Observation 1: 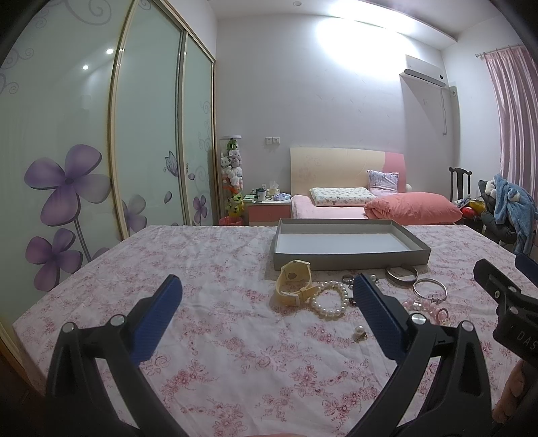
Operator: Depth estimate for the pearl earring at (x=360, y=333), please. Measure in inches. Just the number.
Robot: 8.0
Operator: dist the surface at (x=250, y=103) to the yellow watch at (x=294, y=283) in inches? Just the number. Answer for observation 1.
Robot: 92.8
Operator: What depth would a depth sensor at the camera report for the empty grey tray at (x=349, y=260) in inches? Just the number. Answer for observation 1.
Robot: 13.5
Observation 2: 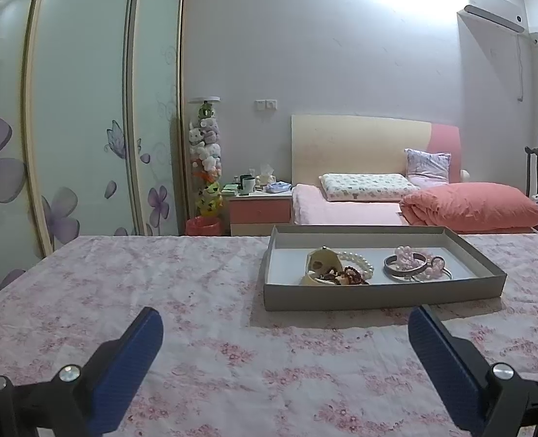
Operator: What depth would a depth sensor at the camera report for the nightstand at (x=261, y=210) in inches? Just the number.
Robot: 83.3
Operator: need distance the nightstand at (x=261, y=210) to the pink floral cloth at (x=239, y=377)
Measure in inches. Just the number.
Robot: 74.4
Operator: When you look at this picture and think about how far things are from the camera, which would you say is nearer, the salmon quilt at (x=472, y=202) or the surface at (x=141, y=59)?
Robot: salmon quilt at (x=472, y=202)
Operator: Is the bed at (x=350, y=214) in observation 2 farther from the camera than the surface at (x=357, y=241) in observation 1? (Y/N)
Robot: Y
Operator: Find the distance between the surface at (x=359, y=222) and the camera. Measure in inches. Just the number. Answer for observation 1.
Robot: 20.8
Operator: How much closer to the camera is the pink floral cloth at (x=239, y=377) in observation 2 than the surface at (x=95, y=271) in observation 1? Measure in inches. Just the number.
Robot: 3.6
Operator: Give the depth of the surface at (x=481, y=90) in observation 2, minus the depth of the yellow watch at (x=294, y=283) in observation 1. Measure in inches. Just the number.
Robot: 68.7
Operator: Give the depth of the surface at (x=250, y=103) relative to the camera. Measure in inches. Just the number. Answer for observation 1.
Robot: 85.1
